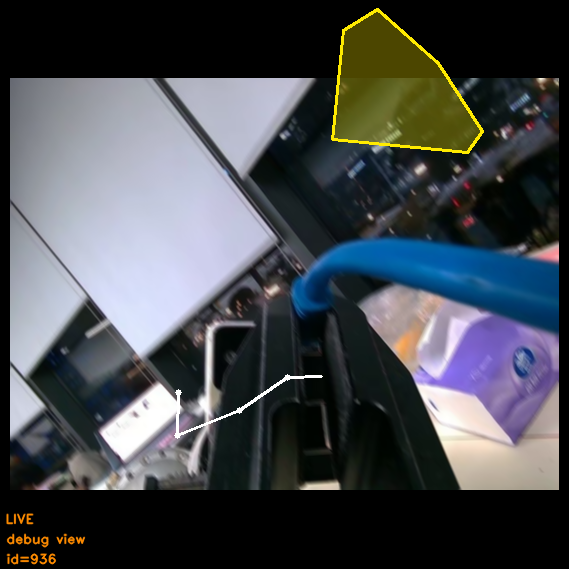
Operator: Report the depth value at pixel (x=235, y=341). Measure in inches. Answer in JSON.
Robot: {"answer_in": 8.4}
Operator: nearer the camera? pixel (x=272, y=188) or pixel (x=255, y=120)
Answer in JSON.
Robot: {"answer": "pixel (x=255, y=120)"}
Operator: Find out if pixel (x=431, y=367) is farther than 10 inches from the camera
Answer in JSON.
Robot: {"answer": true}
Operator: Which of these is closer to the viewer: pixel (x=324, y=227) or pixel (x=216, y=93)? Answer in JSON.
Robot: {"answer": "pixel (x=216, y=93)"}
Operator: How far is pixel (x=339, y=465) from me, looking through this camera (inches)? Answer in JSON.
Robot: {"answer_in": 2.8}
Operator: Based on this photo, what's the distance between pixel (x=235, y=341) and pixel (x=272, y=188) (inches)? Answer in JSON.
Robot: {"answer_in": 35.8}
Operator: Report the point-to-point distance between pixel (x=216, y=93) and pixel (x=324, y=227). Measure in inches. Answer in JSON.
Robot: {"answer_in": 20.4}
